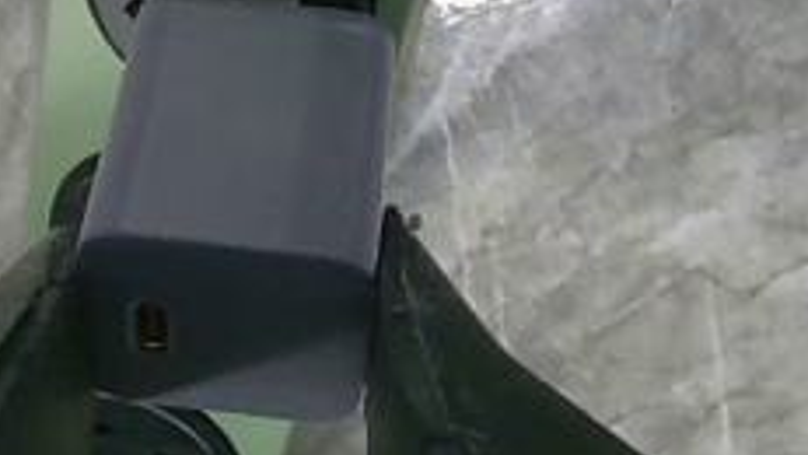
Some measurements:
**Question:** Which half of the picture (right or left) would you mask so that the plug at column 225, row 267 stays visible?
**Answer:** right

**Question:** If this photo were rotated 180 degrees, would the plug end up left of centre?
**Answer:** no

